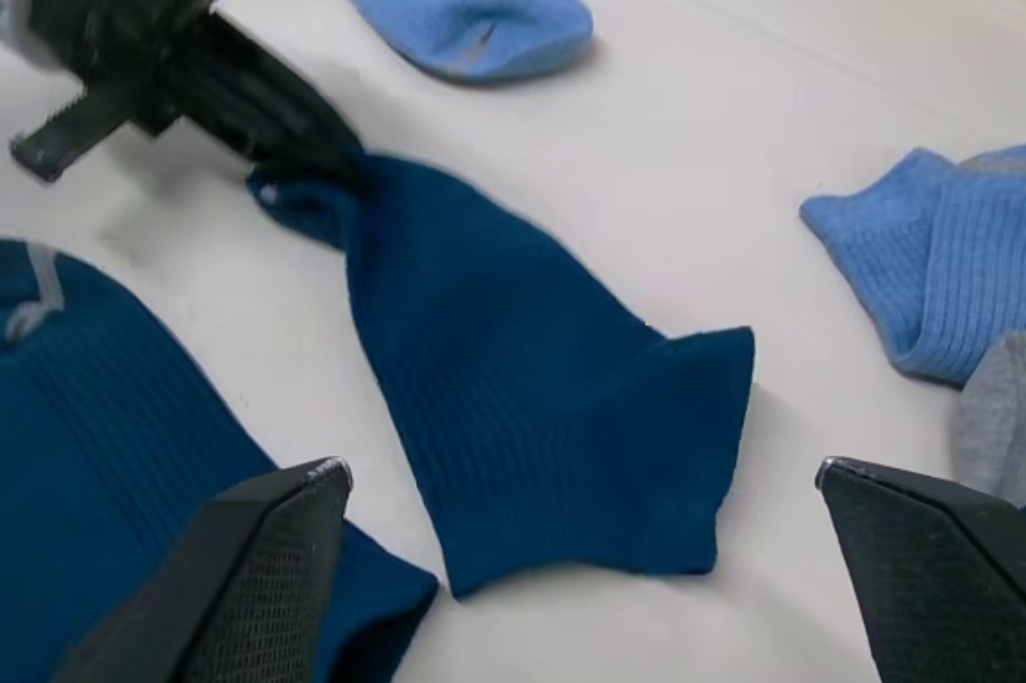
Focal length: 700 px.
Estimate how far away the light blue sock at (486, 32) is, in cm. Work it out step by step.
Actual size: about 9.2 cm
Endpoints: (379, 32), (592, 32)
Size in the image = 592 - 379 = 213 px
Depth = focal length * actual size / size in the image = 700 * 9.2 / 213 = 30.2 cm
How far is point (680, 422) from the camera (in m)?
0.184
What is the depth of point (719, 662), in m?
0.158
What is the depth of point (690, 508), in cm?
17.5
